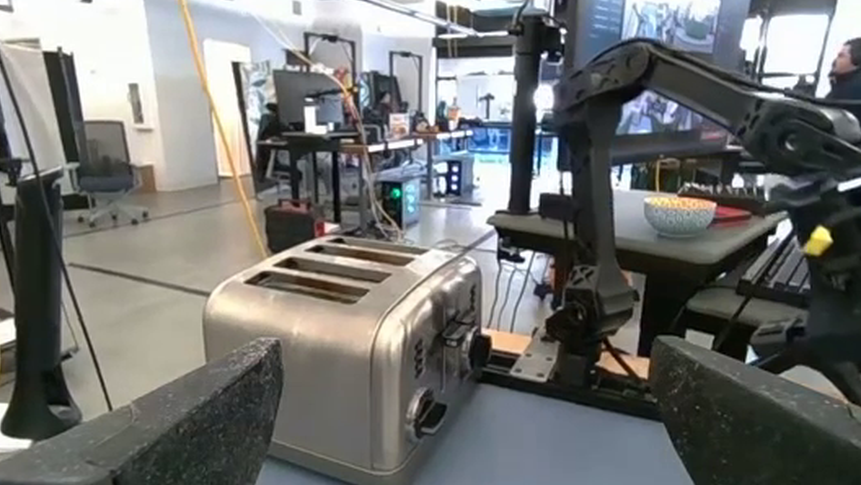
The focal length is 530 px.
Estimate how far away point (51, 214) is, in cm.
205.4
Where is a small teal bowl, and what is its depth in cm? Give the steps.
Pixel: (677, 216)
Edge pixels: (646, 217), (713, 217)
Span in pixels = 713 - 646 = 67 px
Actual span ~ 12.2 cm
Depth = focal length * actual span / span in pixels = 530 * 12.2 / 67 = 96.5 cm
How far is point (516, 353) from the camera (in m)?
0.854
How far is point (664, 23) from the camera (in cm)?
107.0
